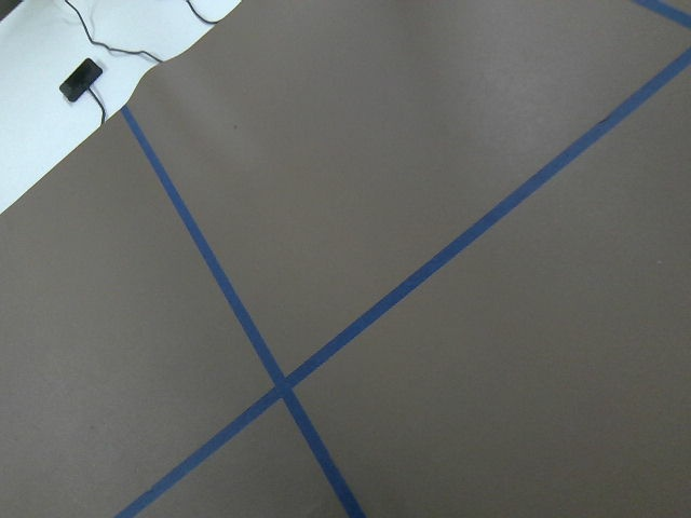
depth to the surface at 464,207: 15 in
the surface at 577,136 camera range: 14 in
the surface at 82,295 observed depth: 19 in
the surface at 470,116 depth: 16 in
